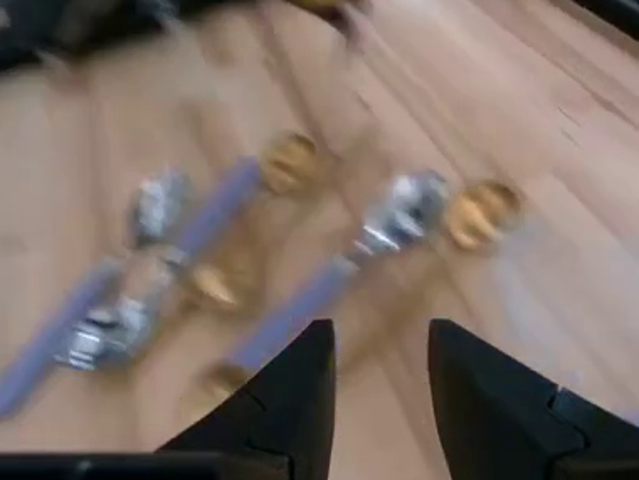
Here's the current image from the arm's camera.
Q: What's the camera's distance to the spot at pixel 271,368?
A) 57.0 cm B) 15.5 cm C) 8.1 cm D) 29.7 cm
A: C
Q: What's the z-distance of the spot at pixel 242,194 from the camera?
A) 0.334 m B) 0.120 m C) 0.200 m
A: A
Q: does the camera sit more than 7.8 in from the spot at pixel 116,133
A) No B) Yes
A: B
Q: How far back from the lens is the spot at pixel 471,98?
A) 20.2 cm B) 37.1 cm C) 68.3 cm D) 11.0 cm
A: B
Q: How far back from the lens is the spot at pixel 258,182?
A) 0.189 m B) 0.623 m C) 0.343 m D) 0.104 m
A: C
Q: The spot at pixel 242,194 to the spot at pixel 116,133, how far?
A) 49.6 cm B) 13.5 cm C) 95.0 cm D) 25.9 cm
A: B
